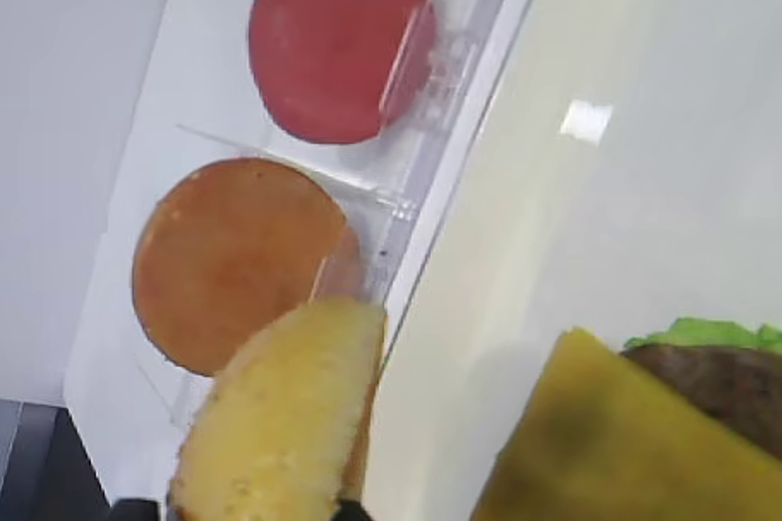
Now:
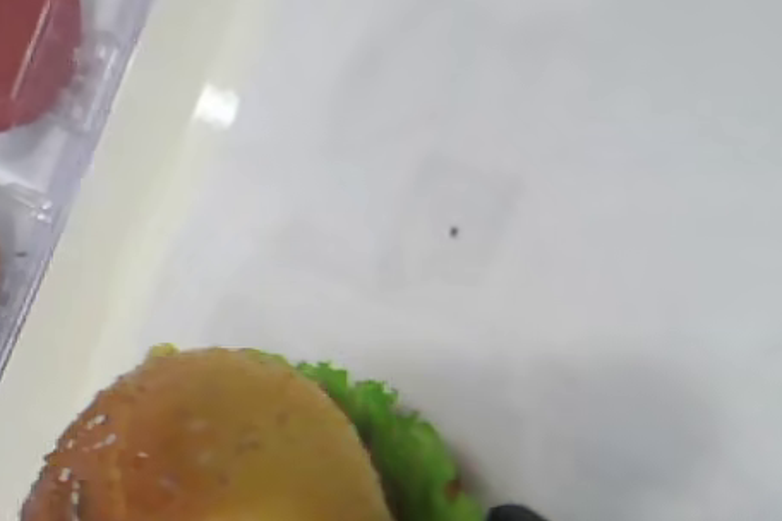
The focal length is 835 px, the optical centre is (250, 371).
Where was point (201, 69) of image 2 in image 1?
[583, 52]
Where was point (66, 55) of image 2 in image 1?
[421, 60]
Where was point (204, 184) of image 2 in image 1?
[594, 167]
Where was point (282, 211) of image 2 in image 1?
[697, 187]
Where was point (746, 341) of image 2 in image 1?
out of view
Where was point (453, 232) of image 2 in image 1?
out of view
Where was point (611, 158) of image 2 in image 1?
out of view
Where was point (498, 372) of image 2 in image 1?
out of view
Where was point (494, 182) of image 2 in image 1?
out of view
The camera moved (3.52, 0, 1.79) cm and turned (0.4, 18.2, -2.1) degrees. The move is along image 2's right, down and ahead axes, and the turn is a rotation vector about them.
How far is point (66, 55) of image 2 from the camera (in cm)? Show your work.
Same point in image 1: (421, 60)
Lens distortion: small
With the camera's turn undone = (421, 60) rotated by (-0.4, -18.2, 2.1) degrees = (164, 73)
Parallax in x = 164 - 66 = 98 px
Pixels from centre = 164 - 250 = -86 px
Depth = (focal length * move right - pixels from centre * move ahead) / parallax = (835 * 3.52 - (-86) * 1.79) / 98 = (2939.2 - (-153.94)) / 98 = 3093.14 / 98 = 31.6 cm
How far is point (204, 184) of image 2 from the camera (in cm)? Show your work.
Same point in image 1: (594, 167)
Lens distortion: small
With the camera's turn undone = (594, 167) rotated by (-0.4, -18.2, 2.1) degrees = (317, 195)
Parallax in x = 317 - 204 = 113 px
Pixels from centre = 317 - 250 = 67 px
Depth = (focal length * move right - pixels from centre * move ahead) / parallax = (835 * 3.52 - 67 * 1.79) / 113 = (2939.2 - 119.93) / 113 = 2819.27 / 113 = 24.9 cm
